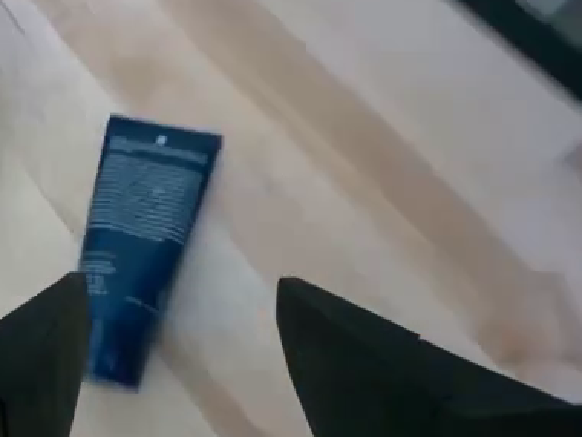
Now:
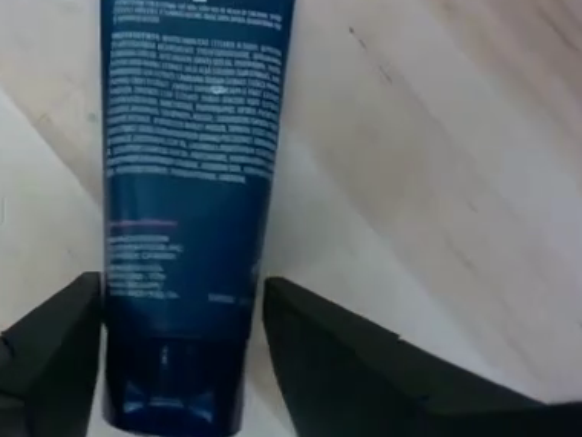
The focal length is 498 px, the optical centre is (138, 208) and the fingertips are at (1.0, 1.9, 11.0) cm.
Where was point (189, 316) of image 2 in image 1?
[114, 306]
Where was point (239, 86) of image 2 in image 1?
[172, 190]
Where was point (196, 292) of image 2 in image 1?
[119, 293]
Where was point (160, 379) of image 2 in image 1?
[105, 343]
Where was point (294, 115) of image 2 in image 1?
[214, 214]
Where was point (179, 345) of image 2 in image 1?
[108, 323]
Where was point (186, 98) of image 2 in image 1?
[139, 193]
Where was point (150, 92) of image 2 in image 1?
[120, 187]
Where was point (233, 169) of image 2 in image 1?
[159, 234]
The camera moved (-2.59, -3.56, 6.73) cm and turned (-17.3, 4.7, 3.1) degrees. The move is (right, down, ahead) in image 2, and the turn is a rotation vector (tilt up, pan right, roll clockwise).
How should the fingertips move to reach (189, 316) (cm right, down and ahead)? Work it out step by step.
Same point in image 1: (114, 306)
Lens distortion: small
With the camera's turn undone = (114, 306) rotated by (17.3, -4.7, -3.1) degrees = (74, 157)
Shift in y = 157 − 316 = -159 px
Pixels from centre = 157 − 208 = -51 px
Depth = (focal length × move down − pixels from centre × move ahead) ÷ shift = (498 × (-3.56) − (-51) × 6.73) ÷ (-159) = (-1772.88 − (-343.23)) ÷ (-159) = -1429.65 ÷ (-159) = 9.0 cm
Right of the camera = (x − centre x) × depth ÷ focal length = (189 − 138) × 9.0 ÷ 498 = 0.9 cm
Down from the camera = (y − centre y) × depth ÷ focal length = (316 − 208) × 9.0 ÷ 498 = 2.0 cm
From the fingertips = (right, down, depth) − fingertips = (0.9, 2.0, 9.0) − (1.0, 1.9, 11.0) = (-0.1, 0.1, -2.0) cm
Between the fingers? yes
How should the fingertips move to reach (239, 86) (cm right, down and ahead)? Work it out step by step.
Same point in image 1: (172, 190)
Lens distortion: small
With the camera's turn undone = (172, 190) rotated by (17.3, -4.7, -3.1) degrees = (126, 32)
Shift in x = 126 − 239 = -113 px
Pixels from centre = 126 − 138 = -12 px
Depth = (focal length × move right − pixels from centre × move ahead) ÷ shift = (498 × (-2.59) − (-12) × 6.73) ÷ (-113) = (-1289.82 − (-80.76)) ÷ (-113) = -1209.06 ÷ (-113) = 10.7 cm
Right of the camera = (x − centre x) × depth ÷ focal length = (239 − 138) × 10.7 ÷ 498 = 2.2 cm
Down from the camera = (y − centre y) × depth ÷ focal length = (86 − 208) × 10.7 ÷ 498 = -2.6 cm
From the fingertips = (right, down, depth) − fingertips = (2.2, -2.6, 10.7) − (1.0, 1.9, 11.0) = (1.2, -4.5, -0.3) cm
Between the fingers? no
